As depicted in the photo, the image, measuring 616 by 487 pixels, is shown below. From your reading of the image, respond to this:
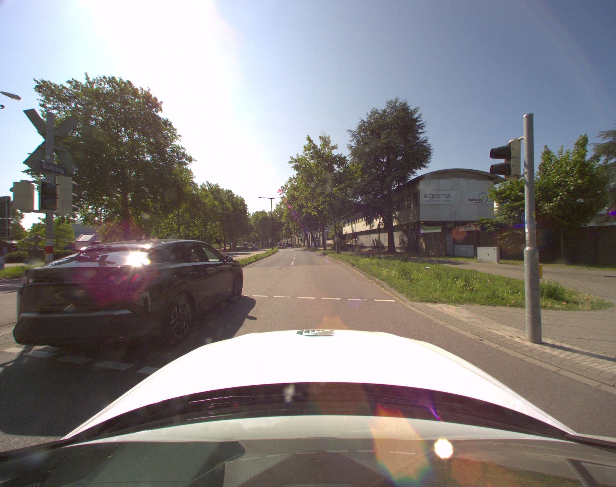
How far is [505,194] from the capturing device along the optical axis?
1518 cm

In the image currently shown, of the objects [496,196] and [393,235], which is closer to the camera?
[496,196]

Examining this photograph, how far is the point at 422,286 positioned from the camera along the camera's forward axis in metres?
6.62

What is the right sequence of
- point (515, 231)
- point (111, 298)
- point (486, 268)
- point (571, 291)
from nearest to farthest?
point (111, 298) → point (571, 291) → point (486, 268) → point (515, 231)

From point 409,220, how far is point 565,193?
1587 centimetres

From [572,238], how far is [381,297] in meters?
17.1

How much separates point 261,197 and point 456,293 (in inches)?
1791

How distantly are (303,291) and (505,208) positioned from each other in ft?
50.9

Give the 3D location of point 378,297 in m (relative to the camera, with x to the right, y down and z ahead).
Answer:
(1.78, 1.47, 6.25)

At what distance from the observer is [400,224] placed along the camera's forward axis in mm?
31722

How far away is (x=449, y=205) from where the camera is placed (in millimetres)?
26218

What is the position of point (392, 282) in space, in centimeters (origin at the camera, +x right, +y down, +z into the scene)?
(256, 127, 740)

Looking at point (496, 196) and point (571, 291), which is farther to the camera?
point (496, 196)

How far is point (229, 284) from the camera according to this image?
5628 millimetres

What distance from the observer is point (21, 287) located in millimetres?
2326

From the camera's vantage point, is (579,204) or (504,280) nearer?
(504,280)

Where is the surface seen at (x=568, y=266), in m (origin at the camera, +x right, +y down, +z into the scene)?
(13.79, 1.30, 12.42)

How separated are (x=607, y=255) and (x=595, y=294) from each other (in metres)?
12.8

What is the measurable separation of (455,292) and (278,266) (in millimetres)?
11230

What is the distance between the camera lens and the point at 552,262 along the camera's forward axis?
14134 mm

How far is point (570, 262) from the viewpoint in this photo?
14.1m

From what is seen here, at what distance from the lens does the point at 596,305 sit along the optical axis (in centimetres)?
514

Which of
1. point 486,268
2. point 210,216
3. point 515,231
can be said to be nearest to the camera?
point 486,268
